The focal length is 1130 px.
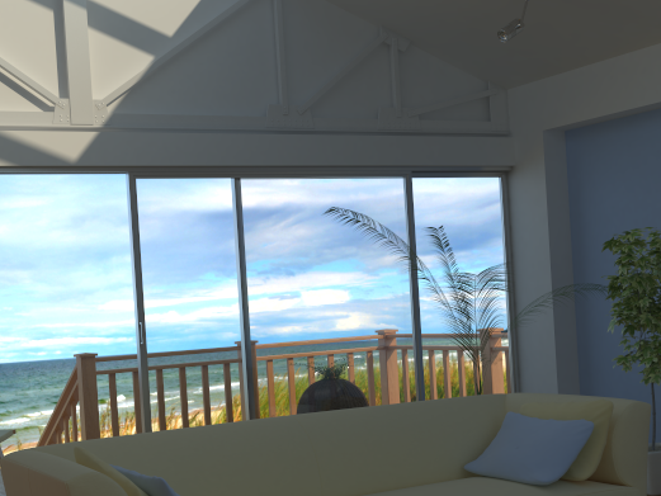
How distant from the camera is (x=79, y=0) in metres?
6.67

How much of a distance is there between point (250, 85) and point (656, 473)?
342 cm

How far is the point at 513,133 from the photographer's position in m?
8.23

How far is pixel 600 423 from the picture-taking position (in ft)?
14.6

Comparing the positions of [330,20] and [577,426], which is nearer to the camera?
[577,426]

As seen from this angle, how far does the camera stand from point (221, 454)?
4.30m

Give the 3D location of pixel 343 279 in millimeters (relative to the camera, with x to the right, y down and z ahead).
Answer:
(82, 213, 7497)

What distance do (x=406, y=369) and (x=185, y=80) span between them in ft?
8.01

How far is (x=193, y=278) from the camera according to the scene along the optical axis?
695cm

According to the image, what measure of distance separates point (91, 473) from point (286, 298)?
393cm

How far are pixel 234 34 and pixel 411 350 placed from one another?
2421mm

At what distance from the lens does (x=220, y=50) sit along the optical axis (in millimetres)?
7191

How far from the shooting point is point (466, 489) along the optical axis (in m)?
4.35

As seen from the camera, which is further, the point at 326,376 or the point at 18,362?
the point at 18,362

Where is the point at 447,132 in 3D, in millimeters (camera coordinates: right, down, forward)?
(805, -796, 7951)

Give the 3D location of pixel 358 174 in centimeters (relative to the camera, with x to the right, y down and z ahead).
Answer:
(18, -49, 760)

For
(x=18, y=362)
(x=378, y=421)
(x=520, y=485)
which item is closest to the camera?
(x=520, y=485)

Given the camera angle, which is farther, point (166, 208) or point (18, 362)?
point (18, 362)

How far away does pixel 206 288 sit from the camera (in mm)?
6987

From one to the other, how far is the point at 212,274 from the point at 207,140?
83cm

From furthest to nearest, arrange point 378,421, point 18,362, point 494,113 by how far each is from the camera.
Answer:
point 18,362 > point 494,113 > point 378,421

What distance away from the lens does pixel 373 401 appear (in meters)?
7.55

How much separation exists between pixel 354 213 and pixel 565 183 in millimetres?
1564
